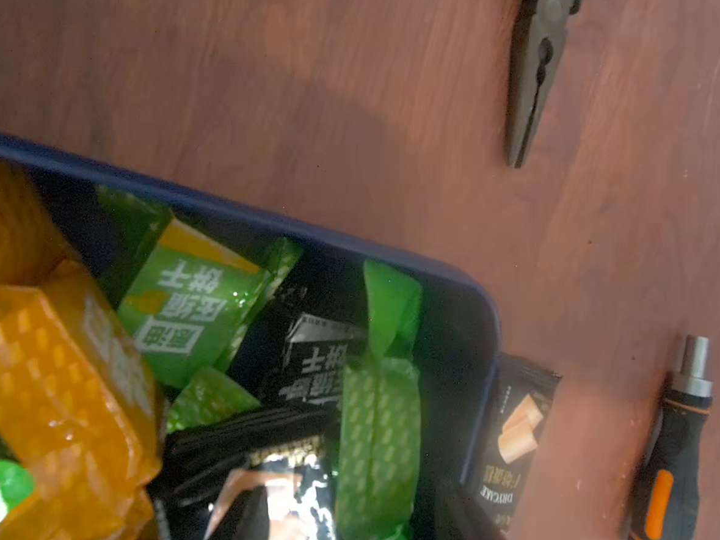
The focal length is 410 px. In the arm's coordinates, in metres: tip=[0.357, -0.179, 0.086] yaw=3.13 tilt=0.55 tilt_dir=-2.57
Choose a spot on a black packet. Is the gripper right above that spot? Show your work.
Black packet: pixel (292, 525)
Where the gripper would land: (315, 434)
Error right in the picture ≈ -0.009 m
Error up in the picture ≈ -0.021 m
Picture right, in the arm's axes = (cos(yaw), sin(yaw)) = (cos(3.13), sin(3.13)) = (-1.000, 0.012)
Picture up, in the arm's axes = (-sin(yaw), cos(yaw)) = (-0.012, -1.000)
Move = error right × picture right + error up × picture up = -0.009 × (-1.000, 0.012) + (-0.021) × (-0.012, -1.000) = (0.009, 0.021) m
Goal = tip + move = (0.357, -0.179) + (0.009, 0.021) = (0.366, -0.158) m
Distance to move = √(0.009² + 0.021²) = 0.023 m
Lined up (within 0.02 m)? 0.023 ≥ 0.02, so no
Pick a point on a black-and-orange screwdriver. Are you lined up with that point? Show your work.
Black-and-orange screwdriver: pixel (667, 463)
Where the gripper would land: (315, 434)
Error right in the picture ≈ 0.257 m
Error up in the picture ≈ -0.103 m
Picture right, in the arm's axes = (cos(yaw), sin(yaw)) = (cos(3.13), sin(3.13)) = (-1.000, 0.012)
Picture up, in the arm's axes = (-sin(yaw), cos(yaw)) = (-0.012, -1.000)
Move = error right × picture right + error up × picture up = 0.257 × (-1.000, 0.012) + (-0.103) × (-0.012, -1.000) = (-0.256, 0.106) m
Goal = tip + move = (0.357, -0.179) + (-0.256, 0.106) = (0.101, -0.073) m
Distance to move = √((-0.256)² + 0.106²) = 0.277 m
Lined up (within 0.02 m)? 0.277 ≥ 0.02, so no
